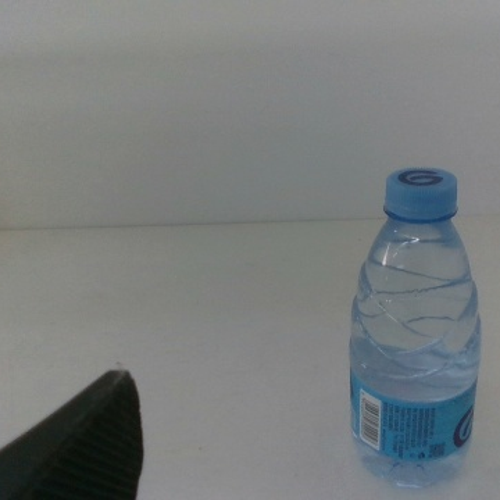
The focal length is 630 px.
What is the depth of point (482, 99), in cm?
58.6
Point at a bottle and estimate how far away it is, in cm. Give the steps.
Location: (414, 311)
Edges: (352, 327), (479, 327)
Apparent size = 479 − 352 = 127 px
Physical size ≈ 5.9 cm
Depth = focal length × physical size / apparent size = 630 × 5.9 / 127 = 29.3 cm
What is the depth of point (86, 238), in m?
0.626
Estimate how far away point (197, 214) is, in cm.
65.3
